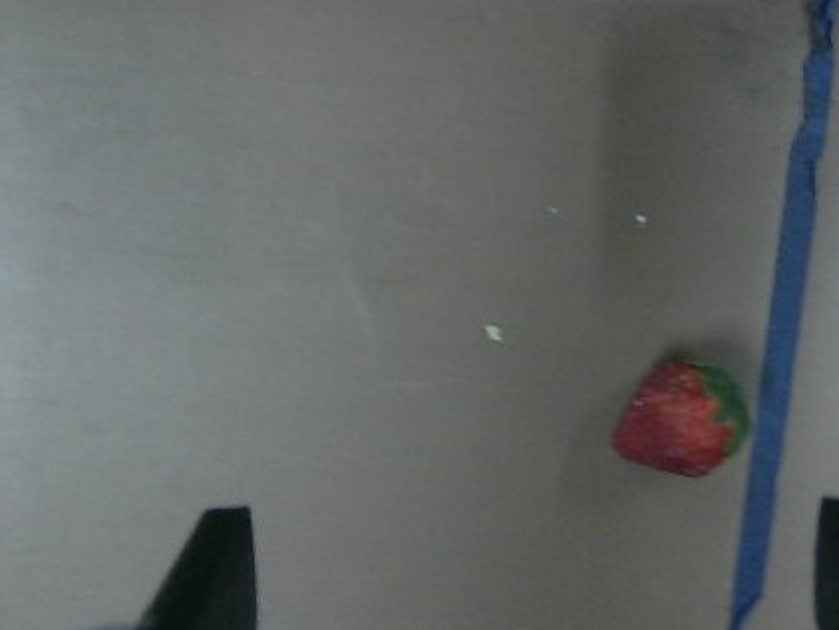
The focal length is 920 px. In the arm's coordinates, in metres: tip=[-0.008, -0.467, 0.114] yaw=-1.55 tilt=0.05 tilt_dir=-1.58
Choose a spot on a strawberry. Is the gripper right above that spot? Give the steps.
Strawberry: at (684, 420)
Going straight down, the gripper lands at: (483, 344)
Gap right in the picture ≈ 0.058 m
Gap up in the picture ≈ -0.021 m
Picture right, in the arm's axes = (cos(yaw), sin(yaw)) = (cos(-1.55), sin(-1.55)) = (0.021, -1.000)
Picture up, in the arm's axes = (-sin(yaw), cos(yaw)) = (1.000, 0.021)
Move = gap right × picture right + gap up × picture up = 0.058 × (0.021, -1.000) + (-0.021) × (1.000, 0.021) = (-0.020, -0.058) m
Goal = tip + move = (-0.008, -0.467) + (-0.020, -0.058) = (-0.028, -0.525) m
Length of the move = √((-0.020)² + (-0.058)²) = 0.061 m
Lined up (within 0.02 m)? 0.061 ≥ 0.02, so no
